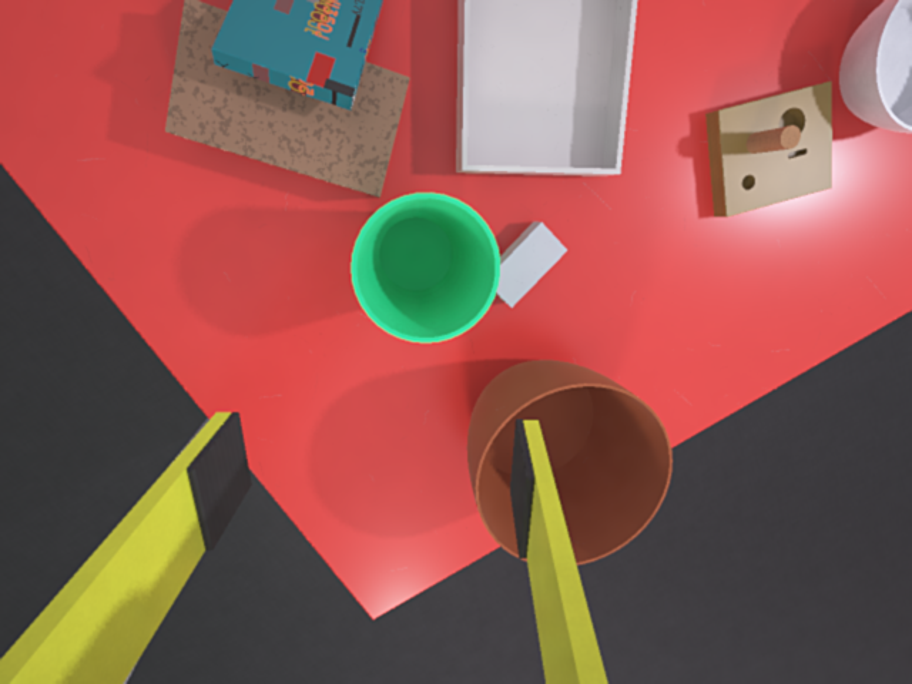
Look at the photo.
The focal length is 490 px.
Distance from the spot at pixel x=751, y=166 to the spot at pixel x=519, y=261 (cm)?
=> 20 cm
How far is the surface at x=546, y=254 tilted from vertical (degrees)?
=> 90 deg
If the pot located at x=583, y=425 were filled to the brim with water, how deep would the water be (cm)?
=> 10 cm
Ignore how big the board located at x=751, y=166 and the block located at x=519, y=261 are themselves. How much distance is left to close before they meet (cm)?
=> 13 cm
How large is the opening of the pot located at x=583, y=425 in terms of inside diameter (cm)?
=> 14 cm
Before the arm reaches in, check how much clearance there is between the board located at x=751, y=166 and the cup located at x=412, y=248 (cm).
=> 21 cm
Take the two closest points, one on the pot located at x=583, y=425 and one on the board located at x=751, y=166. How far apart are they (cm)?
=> 16 cm
